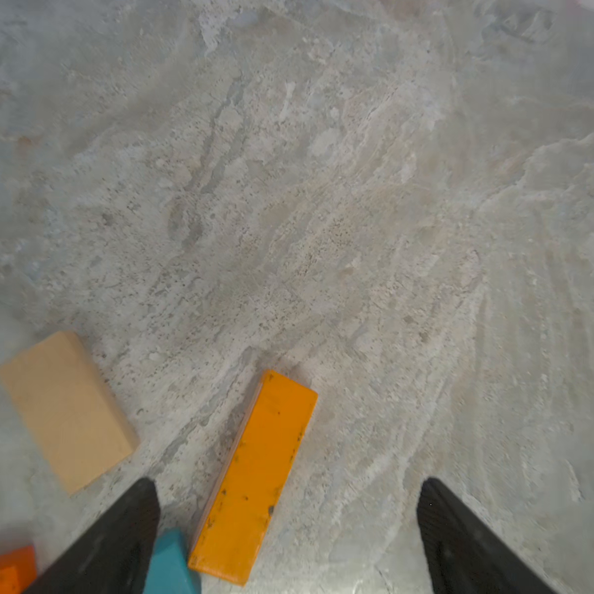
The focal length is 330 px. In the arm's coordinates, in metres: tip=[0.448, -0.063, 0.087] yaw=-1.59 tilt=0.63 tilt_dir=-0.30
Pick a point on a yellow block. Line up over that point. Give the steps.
Yellow block: pixel (245, 496)
Spot straight below the gripper: (264, 435)
Error right in the picture ≈ -0.008 m
Error up in the picture ≈ -0.025 m
Picture right, in the arm's axes = (cos(yaw), sin(yaw)) = (cos(-1.59), sin(-1.59)) = (-0.019, -1.000)
Picture up, in the arm's axes = (-sin(yaw), cos(yaw)) = (1.000, -0.019)
Move = error right · picture right + error up · picture up = -0.008 · (-0.019, -1.000) + (-0.025) · (1.000, -0.019) = (-0.025, 0.008) m
Target = tip + move = (0.448, -0.063) + (-0.025, 0.008) = (0.423, -0.055) m
Distance to move = √((-0.025)² + 0.008²) = 0.026 m
Lined up before the move (within 0.02 m)? 0.026 ≥ 0.02, so no
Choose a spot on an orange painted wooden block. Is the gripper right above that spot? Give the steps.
Orange painted wooden block: pixel (5, 574)
Spot straight below the gripper: (264, 435)
Error right in the picture ≈ -0.101 m
Error up in the picture ≈ -0.044 m
Picture right, in the arm's axes = (cos(yaw), sin(yaw)) = (cos(-1.59), sin(-1.59)) = (-0.019, -1.000)
Picture up, in the arm's axes = (-sin(yaw), cos(yaw)) = (1.000, -0.019)
Move = error right · picture right + error up · picture up = -0.101 · (-0.019, -1.000) + (-0.044) · (1.000, -0.019) = (-0.042, 0.102) m
Target = tip + move = (0.448, -0.063) + (-0.042, 0.102) = (0.406, 0.039) m
Distance to move = √((-0.042)² + 0.102²) = 0.110 m
Lined up (within 0.02 m)? 0.110 ≥ 0.02, so no
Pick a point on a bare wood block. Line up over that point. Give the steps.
Bare wood block: pixel (61, 394)
Spot straight below the gripper: (264, 435)
Error right in the picture ≈ -0.085 m
Error up in the picture ≈ 0.020 m
Picture right, in the arm's axes = (cos(yaw), sin(yaw)) = (cos(-1.59), sin(-1.59)) = (-0.019, -1.000)
Picture up, in the arm's axes = (-sin(yaw), cos(yaw)) = (1.000, -0.019)
Move = error right · picture right + error up · picture up = -0.085 · (-0.019, -1.000) + 0.020 · (1.000, -0.019) = (0.022, 0.085) m
Target = tip + move = (0.448, -0.063) + (0.022, 0.085) = (0.470, 0.022) m
Distance to move = √(0.022² + 0.085²) = 0.088 m
Lined up before the move (within 0.02 m)? 0.088 ≥ 0.02, so no
